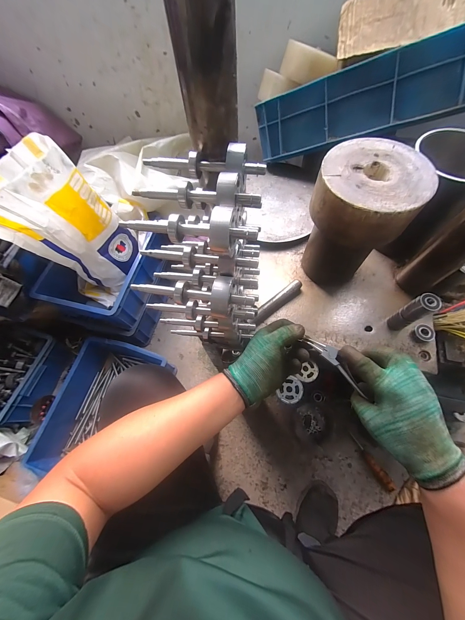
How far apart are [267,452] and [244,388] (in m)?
0.57

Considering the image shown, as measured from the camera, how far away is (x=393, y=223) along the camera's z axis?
304 mm

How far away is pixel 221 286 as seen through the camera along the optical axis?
0.27 metres

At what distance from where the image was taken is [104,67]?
759 mm

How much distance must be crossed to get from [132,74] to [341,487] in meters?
1.46

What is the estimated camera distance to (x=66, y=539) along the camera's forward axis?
226 mm

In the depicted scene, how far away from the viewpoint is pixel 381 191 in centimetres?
30.4

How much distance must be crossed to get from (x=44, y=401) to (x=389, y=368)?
1.00m

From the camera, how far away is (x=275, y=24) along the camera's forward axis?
23.65 inches

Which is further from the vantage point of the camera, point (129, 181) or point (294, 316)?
point (129, 181)

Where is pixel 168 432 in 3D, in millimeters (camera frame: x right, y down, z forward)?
(-85, 166, 313)

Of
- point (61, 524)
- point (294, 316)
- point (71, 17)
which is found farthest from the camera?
point (71, 17)

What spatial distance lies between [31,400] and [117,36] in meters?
1.16

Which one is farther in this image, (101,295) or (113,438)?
(101,295)

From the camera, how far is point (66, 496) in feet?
0.88

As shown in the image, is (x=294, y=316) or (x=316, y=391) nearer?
(x=294, y=316)

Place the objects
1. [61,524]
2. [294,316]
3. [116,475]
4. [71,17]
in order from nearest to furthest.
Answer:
[61,524]
[116,475]
[294,316]
[71,17]

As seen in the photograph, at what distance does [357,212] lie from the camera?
302 millimetres

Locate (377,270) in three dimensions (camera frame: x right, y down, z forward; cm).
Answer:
(31.4, -8.3, 50.7)

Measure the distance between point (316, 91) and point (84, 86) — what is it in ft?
2.65

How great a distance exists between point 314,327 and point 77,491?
43.0 centimetres

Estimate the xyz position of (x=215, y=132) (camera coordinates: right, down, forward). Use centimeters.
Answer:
(-2.1, -21.7, 28.9)

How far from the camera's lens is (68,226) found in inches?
23.92
